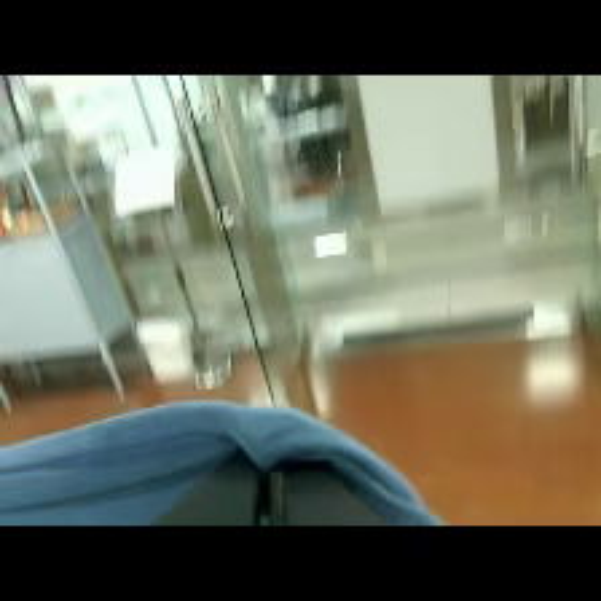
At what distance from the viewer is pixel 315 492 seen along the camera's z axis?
15.2 centimetres

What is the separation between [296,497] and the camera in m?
0.150

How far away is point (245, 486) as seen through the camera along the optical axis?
0.509 ft

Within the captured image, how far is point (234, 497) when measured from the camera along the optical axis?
14.7 cm
